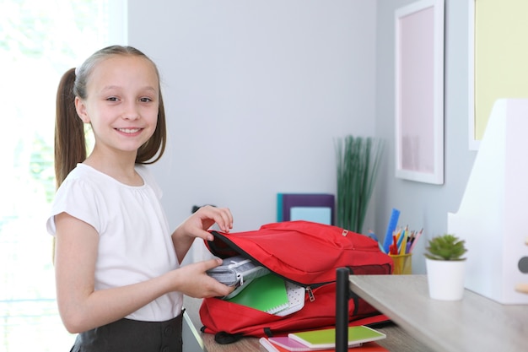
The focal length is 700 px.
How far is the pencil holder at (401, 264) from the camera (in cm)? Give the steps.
Edge pixels: (388, 255), (411, 255)
Real span: about 5.9 cm
Apparent span = 411 - 388 = 23 px
Depth = focal length * real span / apparent span = 700 * 5.9 / 23 = 179.6 cm
